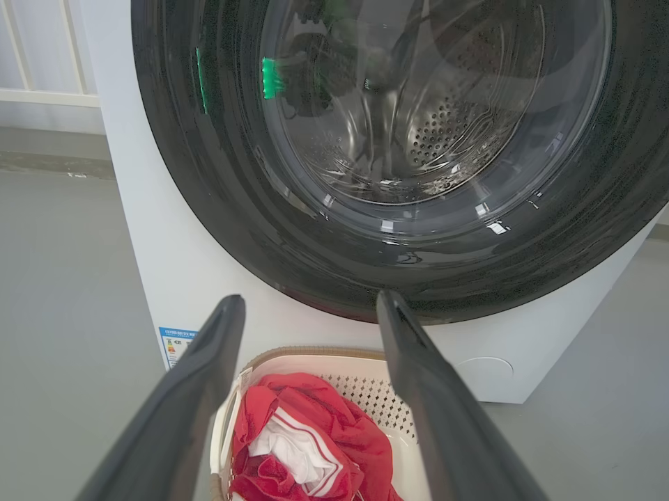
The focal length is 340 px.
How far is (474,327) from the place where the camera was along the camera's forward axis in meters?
0.46

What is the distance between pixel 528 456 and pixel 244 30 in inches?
25.23

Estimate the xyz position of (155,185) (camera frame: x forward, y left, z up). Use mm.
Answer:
(331, 177, 64)

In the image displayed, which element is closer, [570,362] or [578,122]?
[578,122]

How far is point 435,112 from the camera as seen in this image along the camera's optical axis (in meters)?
0.34

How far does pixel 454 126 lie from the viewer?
1.138 feet

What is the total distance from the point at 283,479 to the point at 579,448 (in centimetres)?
46.6

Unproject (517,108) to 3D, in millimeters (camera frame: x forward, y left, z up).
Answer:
(329, -174, 135)

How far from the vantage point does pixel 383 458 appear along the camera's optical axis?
17.18 inches

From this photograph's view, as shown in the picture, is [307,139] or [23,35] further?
[23,35]

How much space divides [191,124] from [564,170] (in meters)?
0.33

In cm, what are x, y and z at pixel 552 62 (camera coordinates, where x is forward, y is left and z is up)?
(29.3, -18.6, 16.1)

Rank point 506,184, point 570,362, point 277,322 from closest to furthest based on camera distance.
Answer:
point 506,184, point 277,322, point 570,362

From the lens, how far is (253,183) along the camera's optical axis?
31.8 cm

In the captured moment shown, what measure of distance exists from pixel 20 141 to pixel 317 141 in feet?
4.01

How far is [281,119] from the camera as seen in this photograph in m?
0.31

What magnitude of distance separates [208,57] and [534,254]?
34.4 centimetres

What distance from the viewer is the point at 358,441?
0.42 m

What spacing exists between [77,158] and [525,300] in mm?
1195

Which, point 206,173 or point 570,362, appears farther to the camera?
point 570,362

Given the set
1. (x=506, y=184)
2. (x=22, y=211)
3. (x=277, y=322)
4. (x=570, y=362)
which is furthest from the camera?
(x=22, y=211)

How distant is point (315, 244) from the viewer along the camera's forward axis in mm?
354

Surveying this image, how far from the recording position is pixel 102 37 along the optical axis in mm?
254
